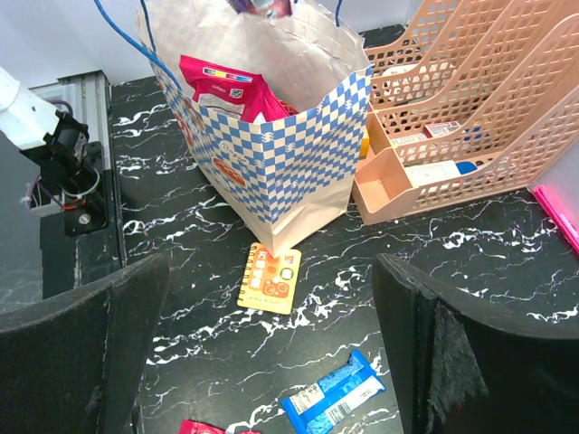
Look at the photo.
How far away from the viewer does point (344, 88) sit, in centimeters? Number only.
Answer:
35.8
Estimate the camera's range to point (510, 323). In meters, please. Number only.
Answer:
0.073
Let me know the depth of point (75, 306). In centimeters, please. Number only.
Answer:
8.5
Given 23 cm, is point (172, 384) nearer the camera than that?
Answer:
No.
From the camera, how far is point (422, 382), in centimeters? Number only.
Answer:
9.9
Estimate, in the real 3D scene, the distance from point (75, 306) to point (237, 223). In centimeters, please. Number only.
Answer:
51.8
